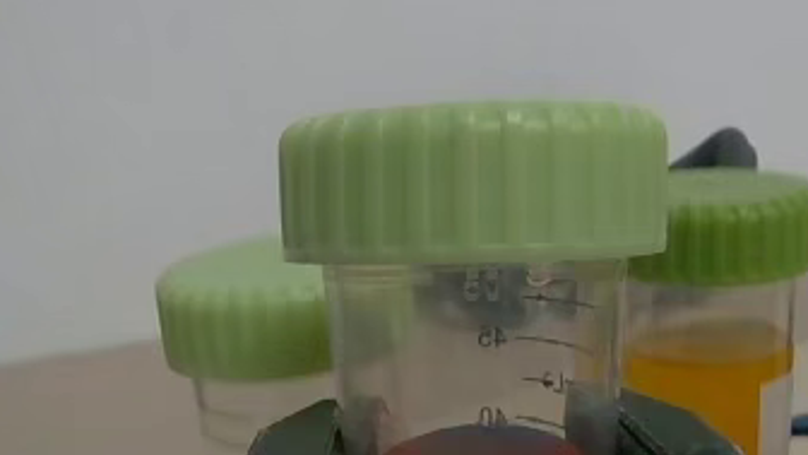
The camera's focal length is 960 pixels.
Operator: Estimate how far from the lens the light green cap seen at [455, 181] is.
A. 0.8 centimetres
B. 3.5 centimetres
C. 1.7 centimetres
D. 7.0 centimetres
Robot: D
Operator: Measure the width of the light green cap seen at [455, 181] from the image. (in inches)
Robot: 0.4 inches.
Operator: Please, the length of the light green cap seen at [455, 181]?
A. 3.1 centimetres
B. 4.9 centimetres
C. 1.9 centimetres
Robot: A
